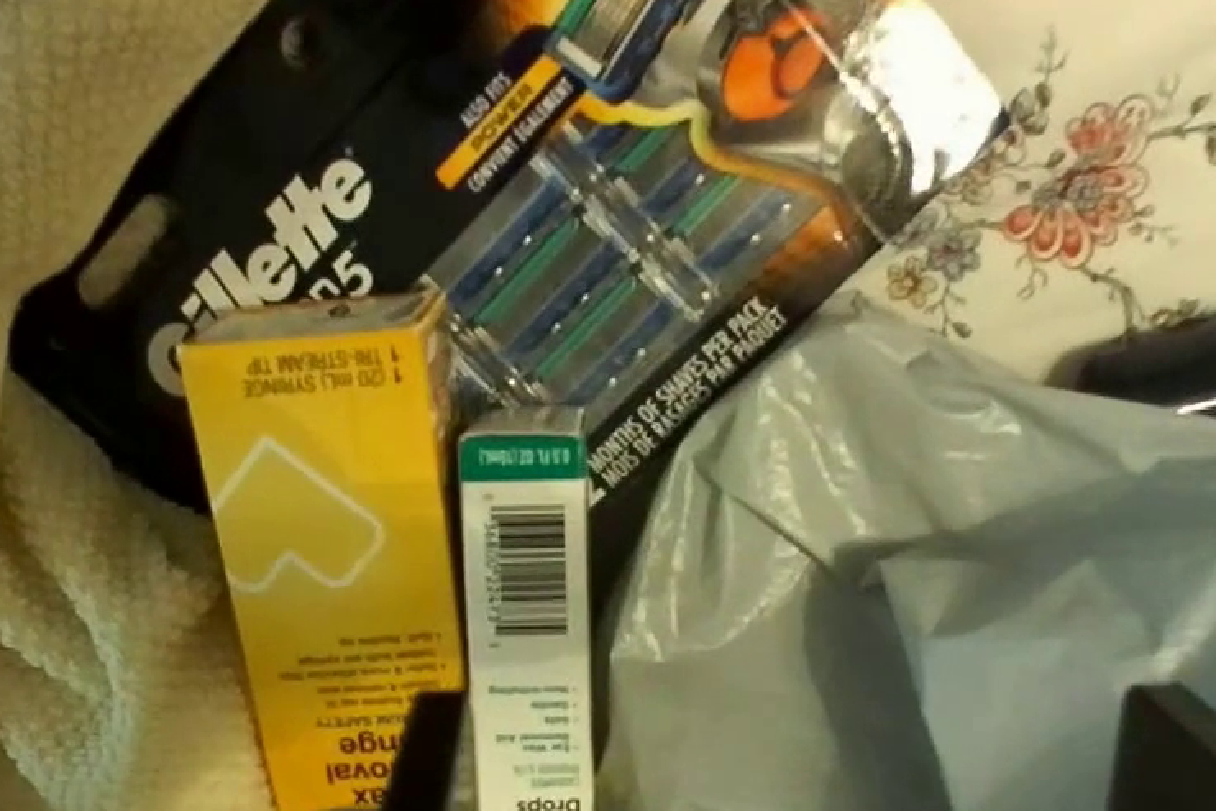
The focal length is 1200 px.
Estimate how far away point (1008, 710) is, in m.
0.240
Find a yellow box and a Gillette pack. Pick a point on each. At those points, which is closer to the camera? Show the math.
Yellow box: pixel (314, 378), depth ~ 23.7 cm
Gillette pack: pixel (621, 156), depth ~ 26.6 cm
Comparison: 23.7 < 26.6
Closer to the camera: yellow box
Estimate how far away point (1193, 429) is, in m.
0.249
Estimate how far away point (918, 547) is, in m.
0.277
